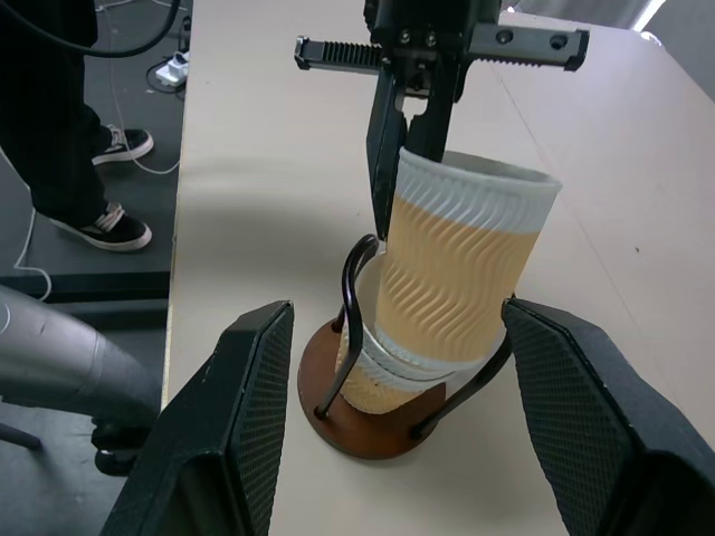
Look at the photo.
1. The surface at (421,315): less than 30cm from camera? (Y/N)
Y
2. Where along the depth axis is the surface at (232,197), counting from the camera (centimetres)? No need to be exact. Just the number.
38
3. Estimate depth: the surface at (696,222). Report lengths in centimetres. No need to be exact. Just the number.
51
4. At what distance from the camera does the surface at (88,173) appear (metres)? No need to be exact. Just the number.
1.07
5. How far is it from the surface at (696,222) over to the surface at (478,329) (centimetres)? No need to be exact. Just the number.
49
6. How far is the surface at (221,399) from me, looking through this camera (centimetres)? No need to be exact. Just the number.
7
